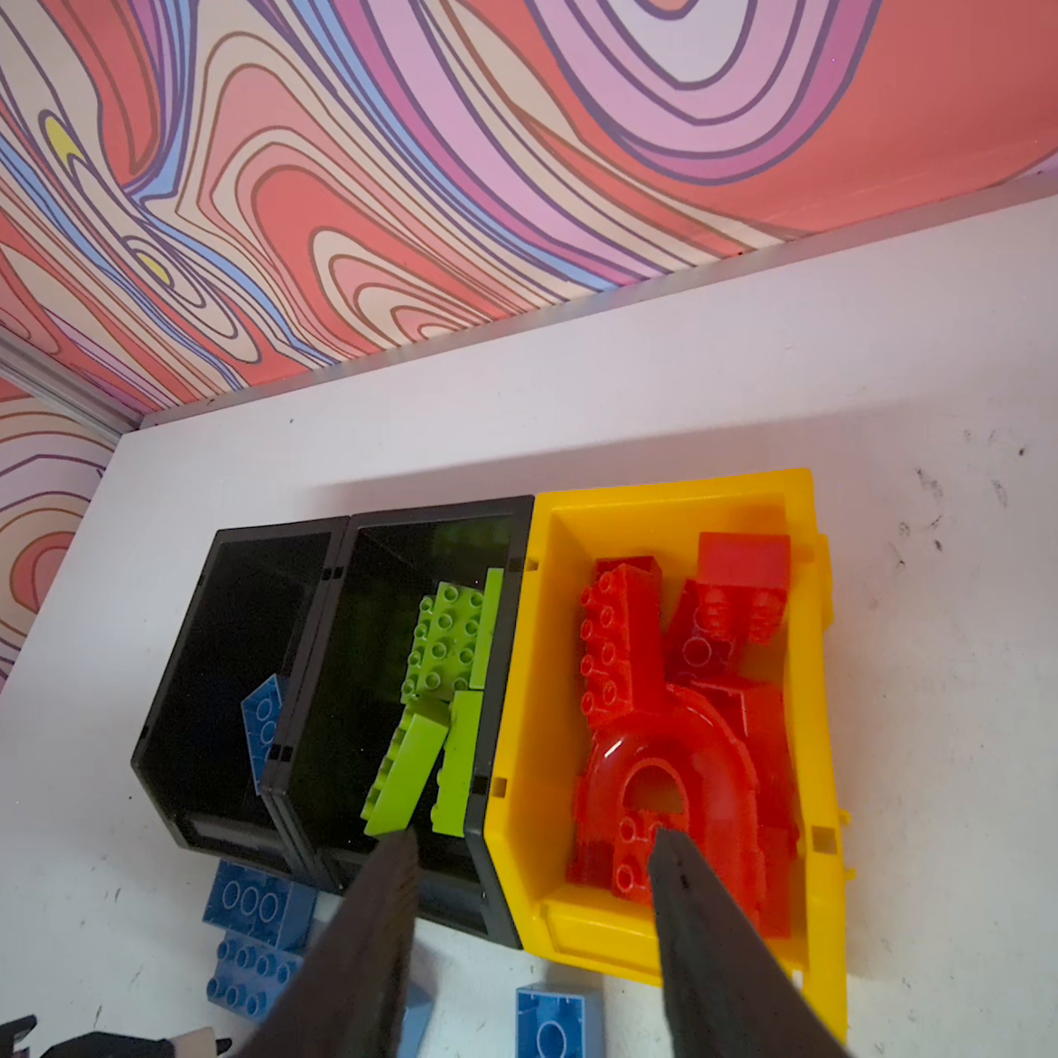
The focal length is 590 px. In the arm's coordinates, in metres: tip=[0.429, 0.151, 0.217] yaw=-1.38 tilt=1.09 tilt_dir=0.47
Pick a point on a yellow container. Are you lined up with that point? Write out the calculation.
Yellow container: pixel (808, 642)
Where the gripper would land if lowered vertically: (741, 894)
Error right in the picture ≈ 0.050 m
Error up in the picture ≈ 0.068 m
Picture right, in the arm's axes = (cos(yaw), sin(yaw)) = (cos(-1.38), sin(-1.38)) = (0.190, -0.982)
Picture up, in the arm's axes = (-sin(yaw), cos(yaw)) = (0.982, 0.190)
Move = error right × picture right + error up × picture up = 0.050 × (0.190, -0.982) + 0.068 × (0.982, 0.190) = (0.076, -0.036) m
New position = tip + move = (0.429, 0.151) + (0.076, -0.036) = (0.505, 0.115) m
Length of the move = √(0.076² + (-0.036)²) = 0.084 m
Lined up (within 0.02 m)? 0.084 ≥ 0.02, so no
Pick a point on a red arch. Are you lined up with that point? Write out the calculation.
Red arch: pixel (666, 770)
Where the gripper would land if lowered vertically: (741, 894)
Error right in the picture ≈ -0.014 m
Error up in the picture ≈ 0.040 m
Picture right, in the arm's axes = (cos(yaw), sin(yaw)) = (cos(-1.38), sin(-1.38)) = (0.190, -0.982)
Picture up, in the arm's axes = (-sin(yaw), cos(yaw)) = (0.982, 0.190)
Move = error right × picture right + error up × picture up = -0.014 × (0.190, -0.982) + 0.040 × (0.982, 0.190) = (0.037, 0.021) m
New position = tip + move = (0.429, 0.151) + (0.037, 0.021) = (0.466, 0.172) m
Length of the move = √(0.037² + 0.021²) = 0.043 m
Lined up (within 0.02 m)? 0.043 ≥ 0.02, so no
